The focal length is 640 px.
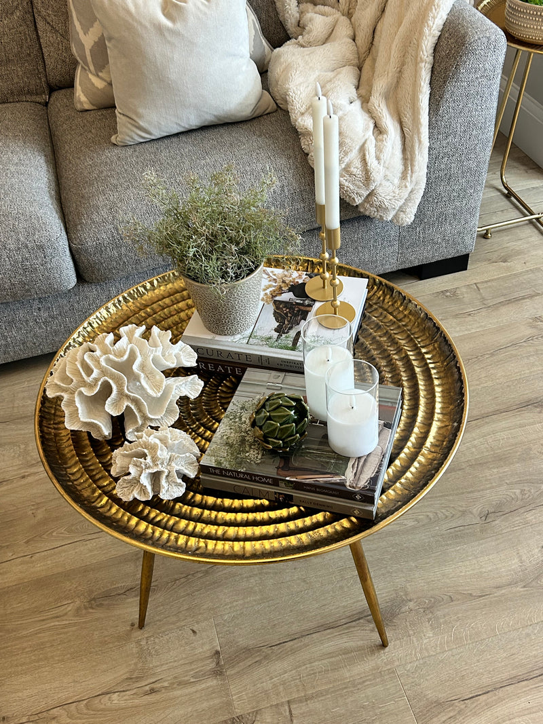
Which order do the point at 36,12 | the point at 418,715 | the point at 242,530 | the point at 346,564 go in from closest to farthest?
the point at 242,530, the point at 418,715, the point at 346,564, the point at 36,12

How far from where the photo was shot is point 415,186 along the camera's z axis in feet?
5.25

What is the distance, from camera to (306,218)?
162cm

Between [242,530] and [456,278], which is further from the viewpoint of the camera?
[456,278]

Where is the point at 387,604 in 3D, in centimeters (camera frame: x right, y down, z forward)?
(22, 47, 122)

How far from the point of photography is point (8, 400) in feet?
5.52

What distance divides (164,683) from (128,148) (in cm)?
126

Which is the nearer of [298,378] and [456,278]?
[298,378]

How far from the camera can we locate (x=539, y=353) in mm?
1657

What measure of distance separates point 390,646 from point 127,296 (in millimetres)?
841

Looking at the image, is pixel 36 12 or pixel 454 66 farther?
pixel 36 12

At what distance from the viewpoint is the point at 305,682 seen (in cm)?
113

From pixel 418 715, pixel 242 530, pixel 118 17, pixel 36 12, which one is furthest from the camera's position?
pixel 36 12

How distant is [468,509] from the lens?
1356 millimetres

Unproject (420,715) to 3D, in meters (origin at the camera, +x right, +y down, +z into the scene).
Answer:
(0.25, 0.60, 1.08)

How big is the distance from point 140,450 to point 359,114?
1060 mm

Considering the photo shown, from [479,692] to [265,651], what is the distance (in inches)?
14.9

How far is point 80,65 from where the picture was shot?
182 cm

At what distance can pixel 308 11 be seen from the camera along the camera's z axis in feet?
6.11

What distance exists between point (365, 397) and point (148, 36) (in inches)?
44.9

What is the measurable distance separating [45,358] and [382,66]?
1.19 m

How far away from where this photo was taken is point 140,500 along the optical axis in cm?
93

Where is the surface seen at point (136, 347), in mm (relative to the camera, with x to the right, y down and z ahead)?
(-213, -23, 1004)
